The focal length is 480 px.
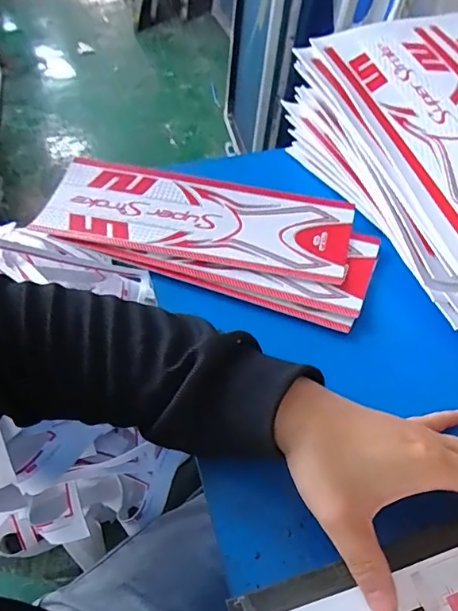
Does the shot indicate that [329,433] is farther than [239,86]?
No

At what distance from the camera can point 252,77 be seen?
7.940 feet

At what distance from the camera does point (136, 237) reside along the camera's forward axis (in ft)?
1.486

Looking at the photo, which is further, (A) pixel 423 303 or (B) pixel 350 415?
(A) pixel 423 303

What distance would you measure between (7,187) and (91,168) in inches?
91.11

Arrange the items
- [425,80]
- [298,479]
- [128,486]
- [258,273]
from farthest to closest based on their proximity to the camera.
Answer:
[128,486] → [425,80] → [258,273] → [298,479]

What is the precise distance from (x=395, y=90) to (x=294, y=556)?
40.3cm

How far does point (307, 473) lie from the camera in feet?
0.794

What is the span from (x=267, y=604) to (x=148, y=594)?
0.332 m

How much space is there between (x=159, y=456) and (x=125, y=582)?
0.170 m

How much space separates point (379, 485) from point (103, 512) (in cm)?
55.9

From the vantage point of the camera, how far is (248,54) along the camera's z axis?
2.379m

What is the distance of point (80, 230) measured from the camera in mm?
457

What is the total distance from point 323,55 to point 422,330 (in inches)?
11.72

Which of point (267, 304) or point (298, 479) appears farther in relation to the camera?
point (267, 304)

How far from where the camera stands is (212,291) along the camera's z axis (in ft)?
1.337

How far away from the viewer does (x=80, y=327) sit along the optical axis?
0.325 m

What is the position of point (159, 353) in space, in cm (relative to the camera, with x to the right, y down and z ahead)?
(-4.0, 3.2, 30.1)

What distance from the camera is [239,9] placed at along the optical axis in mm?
2301

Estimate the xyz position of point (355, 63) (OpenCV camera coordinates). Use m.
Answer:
(0.123, -0.219, 0.487)

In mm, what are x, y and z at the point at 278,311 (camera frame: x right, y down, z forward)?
(42, 9, 390)

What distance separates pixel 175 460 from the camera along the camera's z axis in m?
0.659

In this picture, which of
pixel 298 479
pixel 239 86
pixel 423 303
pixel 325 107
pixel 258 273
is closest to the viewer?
pixel 298 479
